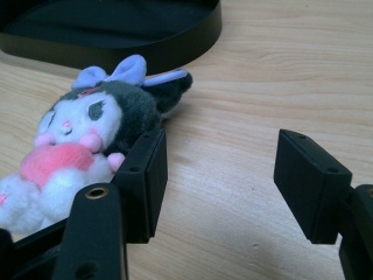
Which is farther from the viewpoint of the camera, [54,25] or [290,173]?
[54,25]

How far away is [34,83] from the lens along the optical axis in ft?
0.83

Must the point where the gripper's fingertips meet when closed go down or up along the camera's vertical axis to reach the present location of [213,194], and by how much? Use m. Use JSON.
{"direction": "down", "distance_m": 0.025}

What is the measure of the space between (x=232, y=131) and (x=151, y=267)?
0.10m

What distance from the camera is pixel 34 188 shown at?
0.11 metres

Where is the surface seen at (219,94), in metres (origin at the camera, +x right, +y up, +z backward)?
(0.027, 0.036, -0.199)

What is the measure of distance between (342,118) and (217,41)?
0.452 feet

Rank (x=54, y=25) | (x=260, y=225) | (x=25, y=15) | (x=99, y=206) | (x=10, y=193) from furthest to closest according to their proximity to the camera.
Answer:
(x=25, y=15) → (x=54, y=25) → (x=260, y=225) → (x=10, y=193) → (x=99, y=206)

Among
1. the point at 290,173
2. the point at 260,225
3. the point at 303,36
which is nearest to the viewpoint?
the point at 290,173

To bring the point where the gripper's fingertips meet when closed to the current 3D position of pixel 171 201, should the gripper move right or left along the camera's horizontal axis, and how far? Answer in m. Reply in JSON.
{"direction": "left", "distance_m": 0.024}

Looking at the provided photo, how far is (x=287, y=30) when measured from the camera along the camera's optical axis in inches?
9.39

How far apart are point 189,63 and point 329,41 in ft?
0.41

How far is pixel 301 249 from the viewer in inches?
4.75

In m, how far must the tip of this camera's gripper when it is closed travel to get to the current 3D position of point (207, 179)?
0.05

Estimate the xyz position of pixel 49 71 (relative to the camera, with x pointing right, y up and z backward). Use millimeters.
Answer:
(-137, 69, -262)

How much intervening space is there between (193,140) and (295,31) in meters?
0.15

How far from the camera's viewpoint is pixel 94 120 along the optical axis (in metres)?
0.13

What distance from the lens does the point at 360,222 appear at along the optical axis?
0.201ft

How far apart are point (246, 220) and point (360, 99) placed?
0.12m

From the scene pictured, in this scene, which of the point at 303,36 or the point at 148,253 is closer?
the point at 148,253

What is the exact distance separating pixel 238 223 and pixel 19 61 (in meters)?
0.29

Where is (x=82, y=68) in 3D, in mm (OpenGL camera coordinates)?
(-100, 69, -249)

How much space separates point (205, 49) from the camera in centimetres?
23.5

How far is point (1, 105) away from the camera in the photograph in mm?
238

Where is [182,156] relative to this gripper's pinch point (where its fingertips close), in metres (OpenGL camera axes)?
(-0.018, -0.005, -0.056)

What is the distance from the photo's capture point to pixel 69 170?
11.2 cm

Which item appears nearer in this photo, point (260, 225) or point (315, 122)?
point (260, 225)
